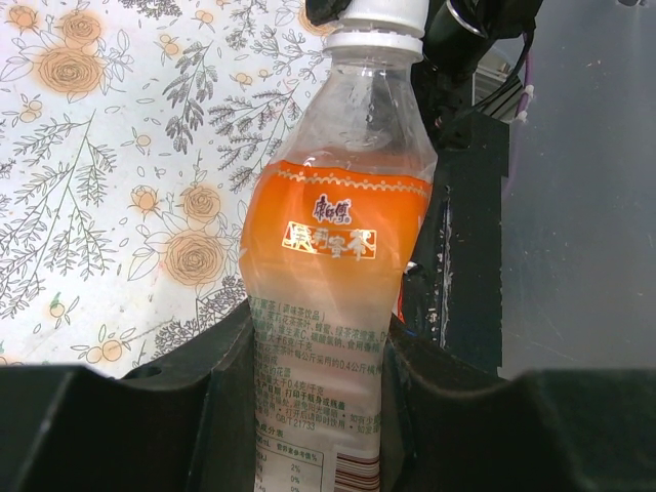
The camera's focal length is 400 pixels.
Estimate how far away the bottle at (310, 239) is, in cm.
10.2
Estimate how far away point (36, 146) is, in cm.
27.4
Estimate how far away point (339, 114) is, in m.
0.111
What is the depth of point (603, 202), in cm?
41.4
